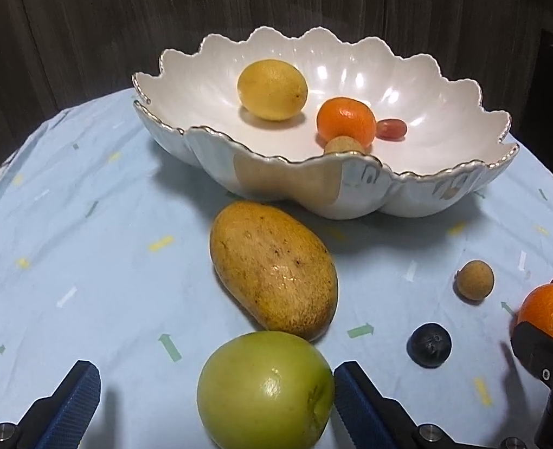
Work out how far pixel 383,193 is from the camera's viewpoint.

14.4 cm from the camera.

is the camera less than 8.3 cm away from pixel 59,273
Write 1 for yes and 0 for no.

0

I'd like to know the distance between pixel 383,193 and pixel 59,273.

It's about 17.5 cm.

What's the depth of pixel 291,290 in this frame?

It's about 13.3 cm away.

